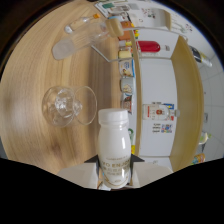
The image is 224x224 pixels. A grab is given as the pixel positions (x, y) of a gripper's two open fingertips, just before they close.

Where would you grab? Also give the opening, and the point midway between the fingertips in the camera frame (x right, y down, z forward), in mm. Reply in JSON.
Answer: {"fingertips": [[71, 80], [71, 131]], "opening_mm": 89, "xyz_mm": [-70, -11, 136]}

